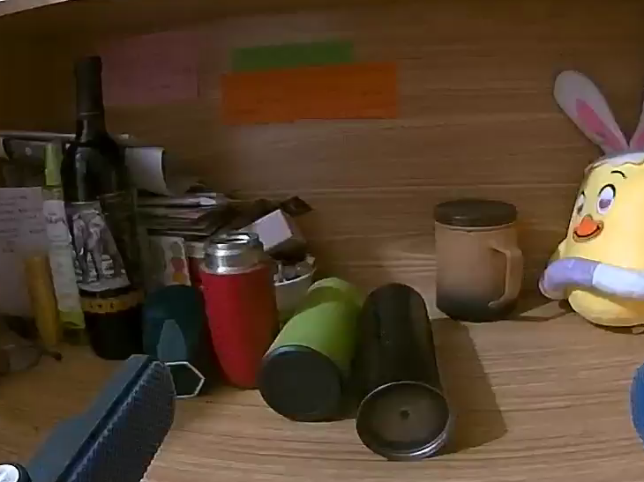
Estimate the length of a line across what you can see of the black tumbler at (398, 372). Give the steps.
Actual size ~ 6.0 cm
Edges: (351, 384), (436, 364)
Apparent size = sqrt((436 - 351)**2 + (384 - 364)**2) = 87 px
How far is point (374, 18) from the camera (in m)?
0.588
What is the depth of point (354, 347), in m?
0.435
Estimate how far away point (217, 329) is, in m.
0.428
